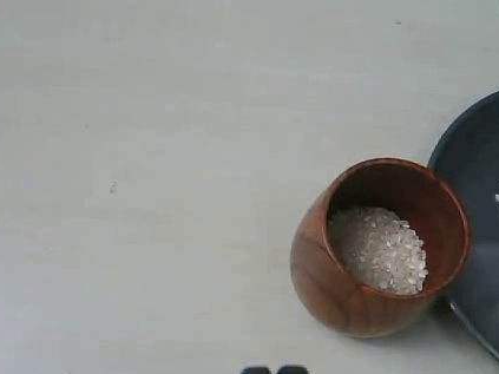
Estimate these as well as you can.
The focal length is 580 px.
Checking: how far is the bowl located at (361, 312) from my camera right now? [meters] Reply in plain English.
The bowl located at (361, 312) lies at roughly 0.253 m from the camera.
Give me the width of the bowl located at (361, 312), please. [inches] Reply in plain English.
The bowl located at (361, 312) measures 3.4 in across.
